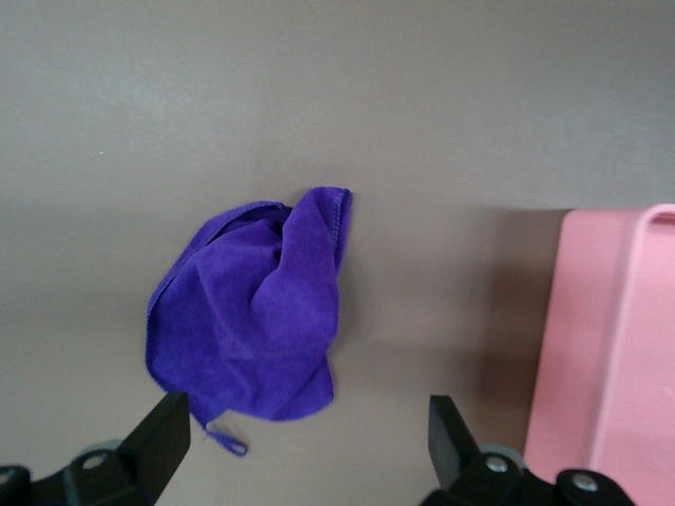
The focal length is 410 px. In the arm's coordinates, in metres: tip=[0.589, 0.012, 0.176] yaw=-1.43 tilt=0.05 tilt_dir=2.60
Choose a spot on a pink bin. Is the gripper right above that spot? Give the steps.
Pink bin: at (603, 406)
Going straight down, the gripper lands at: (328, 312)
Offset right in the image ≈ 0.171 m
Offset up in the image ≈ -0.049 m
Image right, in the arm's axes = (cos(yaw), sin(yaw)) = (cos(-1.43), sin(-1.43)) = (0.140, -0.990)
Image up, in the arm's axes = (-sin(yaw), cos(yaw)) = (0.990, 0.140)
Move = offset right * image right + offset up * image up = 0.171 * (0.140, -0.990) + (-0.049) * (0.990, 0.140) = (-0.025, -0.176) m
Goal = tip + move = (0.589, 0.012) + (-0.025, -0.176) = (0.564, -0.164) m
Length of the move = sqrt((-0.025)^2 + (-0.176)^2) = 0.178 m
Lined up (within 0.02 m)? 0.178 >= 0.02, so no
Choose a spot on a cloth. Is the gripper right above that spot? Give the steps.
Cloth: at (243, 311)
Going straight down, the gripper lands at: (328, 312)
Offset right in the image ≈ -0.063 m
Offset up in the image ≈ -0.002 m
Image right, in the arm's axes = (cos(yaw), sin(yaw)) = (cos(-1.43), sin(-1.43)) = (0.140, -0.990)
Image up, in the arm's axes = (-sin(yaw), cos(yaw)) = (0.990, 0.140)
Move = offset right * image right + offset up * image up = -0.063 * (0.140, -0.990) + (-0.002) * (0.990, 0.140) = (-0.011, 0.062) m
Goal = tip + move = (0.589, 0.012) + (-0.011, 0.062) = (0.578, 0.074) m
Length of the move = sqrt((-0.011)^2 + 0.062^2) = 0.063 m
Lined up (within 0.02 m)? 0.063 >= 0.02, so no
